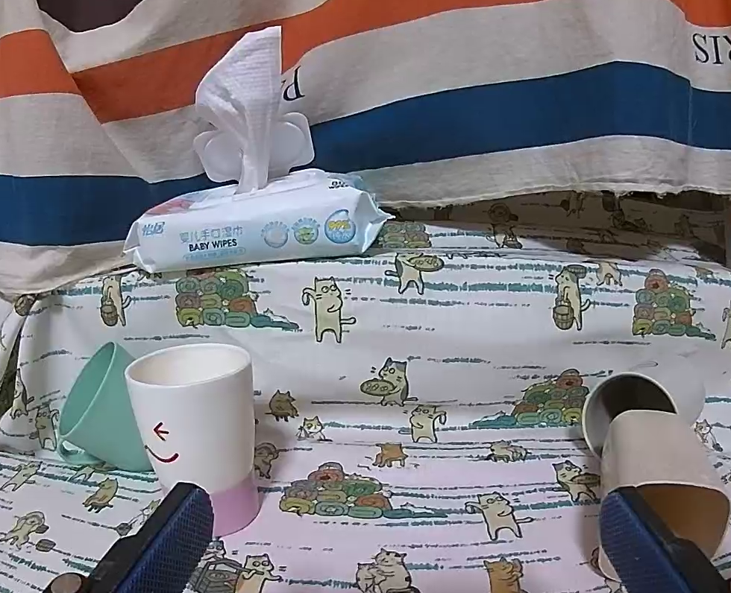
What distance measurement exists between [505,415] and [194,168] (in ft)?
1.249

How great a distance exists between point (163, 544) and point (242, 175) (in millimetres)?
340

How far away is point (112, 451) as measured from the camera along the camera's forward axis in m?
0.303

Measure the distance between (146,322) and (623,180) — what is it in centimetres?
41.6

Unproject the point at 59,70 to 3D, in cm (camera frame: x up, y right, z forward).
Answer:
(21.8, -28.4, 31.7)

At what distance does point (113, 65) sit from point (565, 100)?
1.351 feet

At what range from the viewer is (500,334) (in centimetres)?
35.5

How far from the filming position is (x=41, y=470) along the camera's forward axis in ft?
1.016

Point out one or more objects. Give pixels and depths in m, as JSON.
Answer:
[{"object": "tilted mint-green cup", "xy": [95, 404], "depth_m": 0.287}]

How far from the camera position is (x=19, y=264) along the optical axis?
343 mm

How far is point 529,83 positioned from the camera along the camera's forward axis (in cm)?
36.1

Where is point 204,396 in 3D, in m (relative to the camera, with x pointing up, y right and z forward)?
(-0.051, -0.086, 0.228)

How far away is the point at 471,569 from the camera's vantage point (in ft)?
0.702

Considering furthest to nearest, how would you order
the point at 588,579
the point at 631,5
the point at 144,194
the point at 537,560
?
1. the point at 144,194
2. the point at 631,5
3. the point at 537,560
4. the point at 588,579

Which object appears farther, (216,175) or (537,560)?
(216,175)

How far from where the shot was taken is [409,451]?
0.340 meters

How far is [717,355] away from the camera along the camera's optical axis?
361 mm

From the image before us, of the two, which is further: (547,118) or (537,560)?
(547,118)
